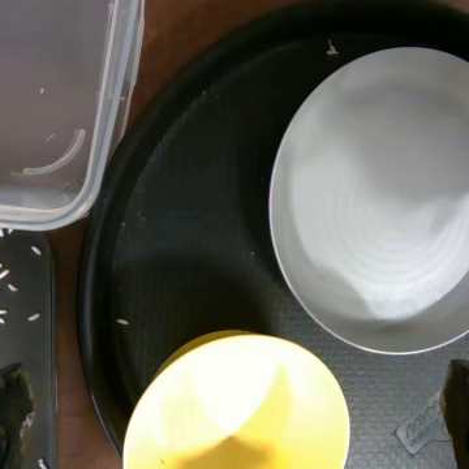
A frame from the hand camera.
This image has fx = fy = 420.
the shallow black tray near (180, 271) left/right of gripper: Left.
jaw tips to the shallow black tray near (180, 271) forward along the tool axis: 146 mm.
fingertip-to-pale plate near (394, 210) lateral offset: Right: 101 mm.
the pale plate near (394, 210) ahead of fingertips along the gripper's pointing direction: 187 mm.
